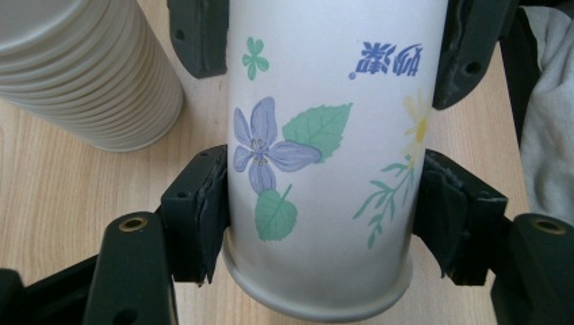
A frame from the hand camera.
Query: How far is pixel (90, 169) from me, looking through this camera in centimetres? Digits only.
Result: 18.1
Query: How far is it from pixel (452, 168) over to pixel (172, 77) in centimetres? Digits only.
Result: 15.6
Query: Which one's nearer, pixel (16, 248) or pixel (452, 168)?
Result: pixel (452, 168)
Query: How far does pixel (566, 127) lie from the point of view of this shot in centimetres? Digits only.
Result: 19.0
